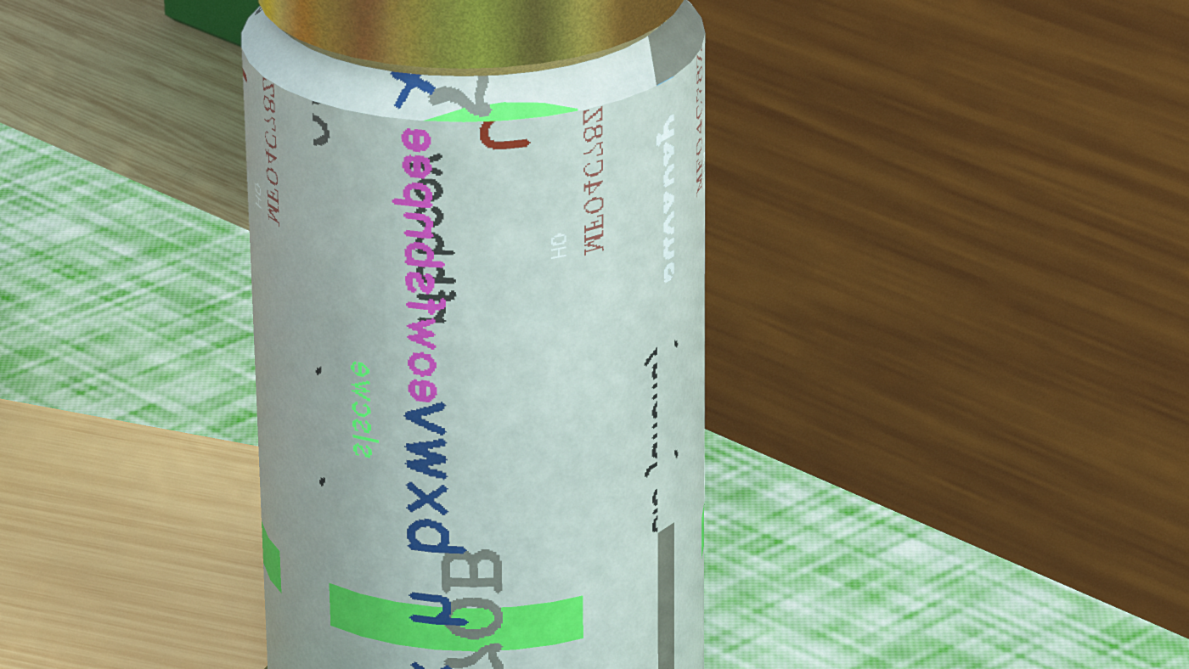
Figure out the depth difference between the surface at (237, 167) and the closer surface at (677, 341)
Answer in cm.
198.8 cm.
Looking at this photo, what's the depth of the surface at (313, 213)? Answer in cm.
70.1 cm.
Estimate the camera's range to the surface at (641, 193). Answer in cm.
70.2 cm.
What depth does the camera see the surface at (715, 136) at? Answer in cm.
125.0 cm.
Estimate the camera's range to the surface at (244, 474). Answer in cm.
84.4 cm.
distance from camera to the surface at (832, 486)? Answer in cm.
84.1 cm.
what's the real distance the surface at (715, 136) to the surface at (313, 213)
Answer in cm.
55.5 cm.
